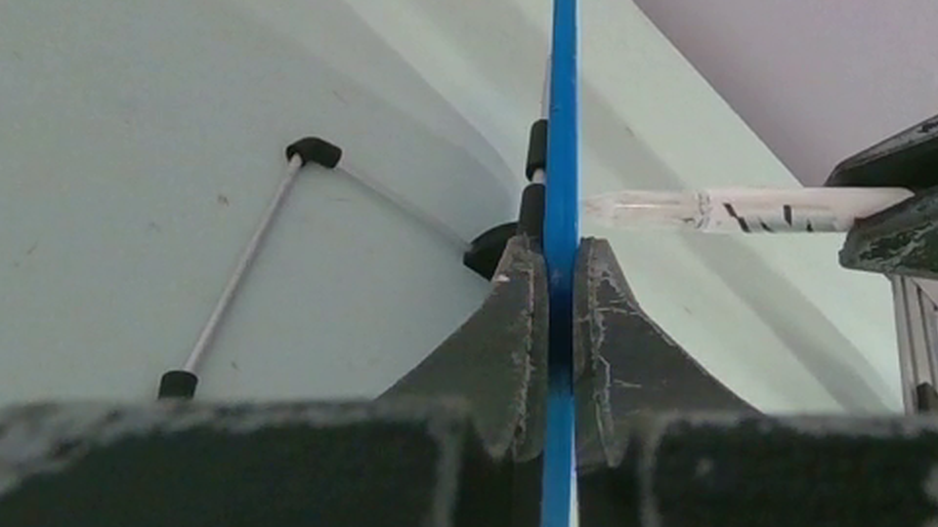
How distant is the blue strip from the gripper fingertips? 0.013 m
